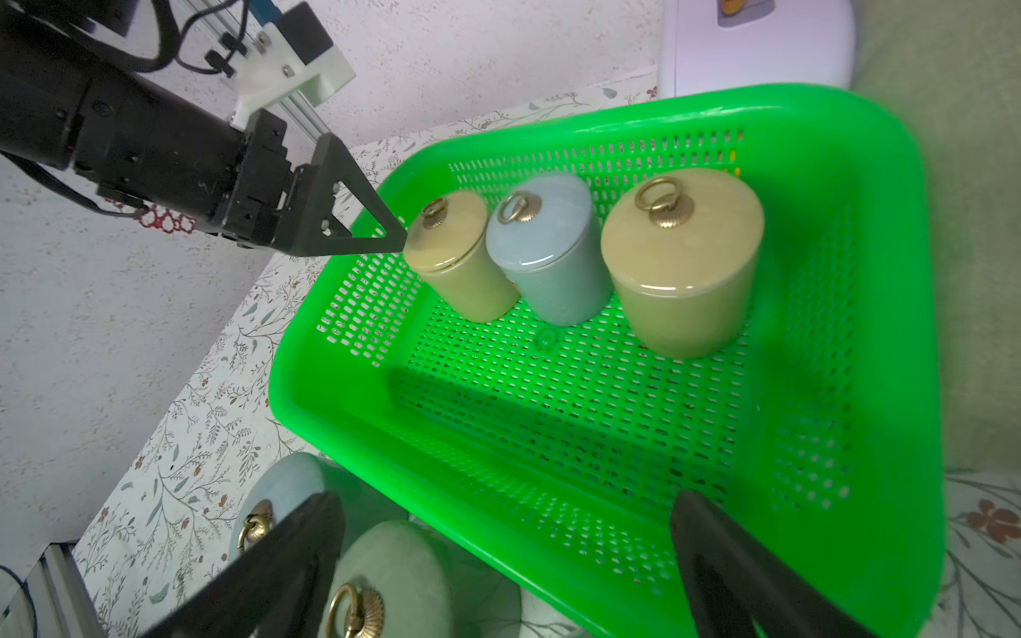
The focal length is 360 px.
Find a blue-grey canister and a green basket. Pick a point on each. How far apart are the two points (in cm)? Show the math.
Blue-grey canister: at (544, 224), depth ≈ 23.6 cm
Green basket: at (533, 433), depth ≈ 27.1 cm
Offset in the image plane ≈ 14.0 cm
Depth offset = 27.1 − 23.6 = 3.5 cm
Total distance = √(offset in the image plane² + depth offset²) = √(14.0² + 3.5²) = 14.4 cm
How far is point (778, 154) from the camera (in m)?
0.212
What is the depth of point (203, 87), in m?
0.603
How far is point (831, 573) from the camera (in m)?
0.117
